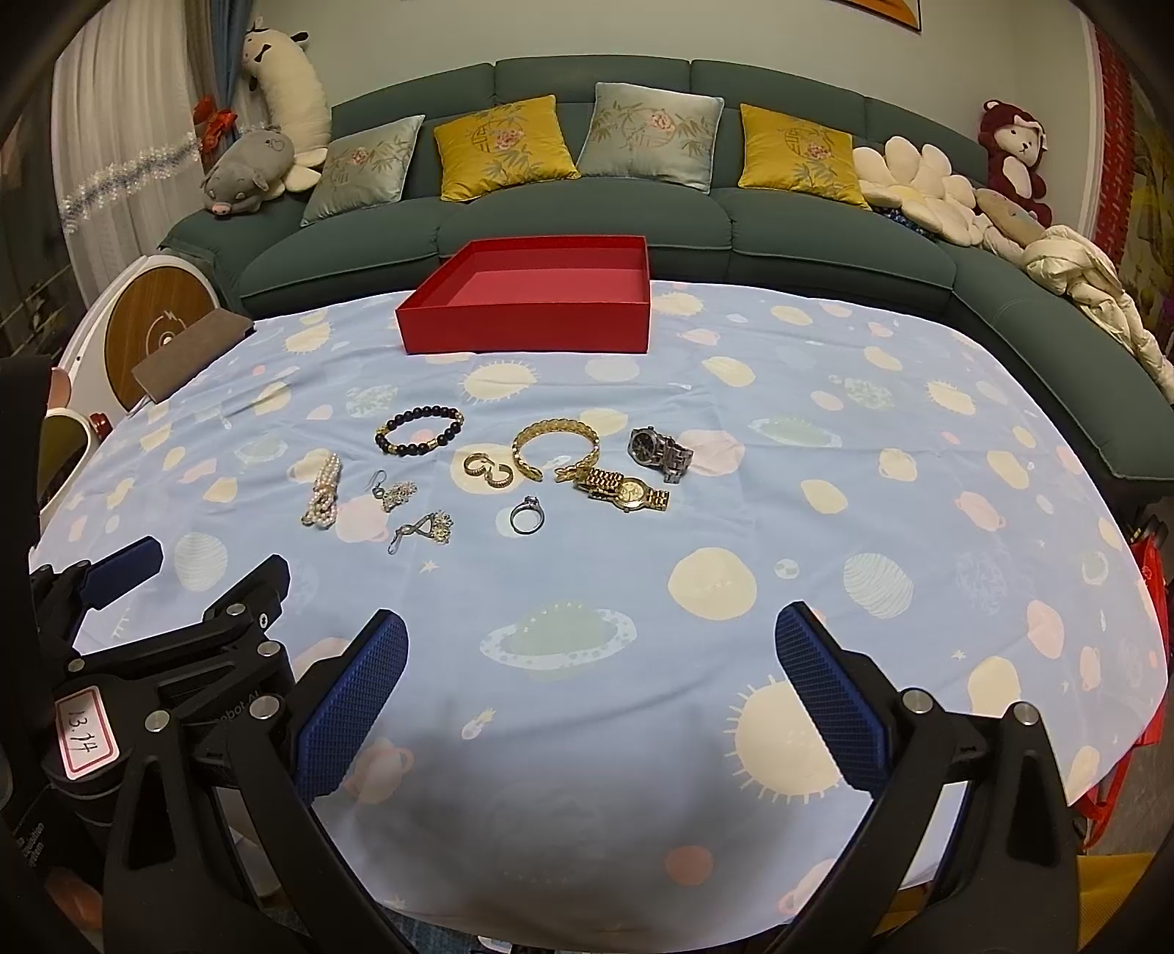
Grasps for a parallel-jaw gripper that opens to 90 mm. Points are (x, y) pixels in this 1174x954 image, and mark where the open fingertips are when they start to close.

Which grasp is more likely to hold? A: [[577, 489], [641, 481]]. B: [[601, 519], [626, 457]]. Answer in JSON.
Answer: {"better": "B", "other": "slips"}

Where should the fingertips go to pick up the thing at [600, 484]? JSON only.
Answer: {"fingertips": [[602, 507], [621, 466]]}

